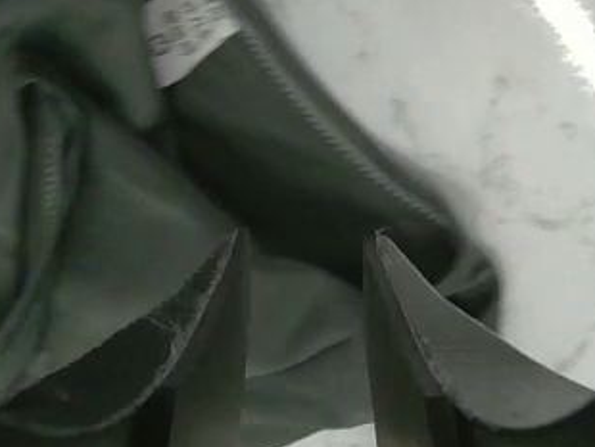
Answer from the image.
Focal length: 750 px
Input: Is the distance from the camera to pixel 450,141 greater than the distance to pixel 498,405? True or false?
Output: True
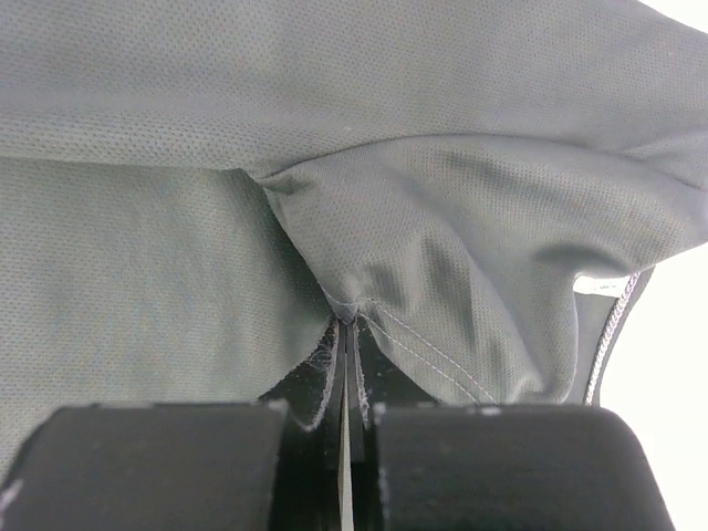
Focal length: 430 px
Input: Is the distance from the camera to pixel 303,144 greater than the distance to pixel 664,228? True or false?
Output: False
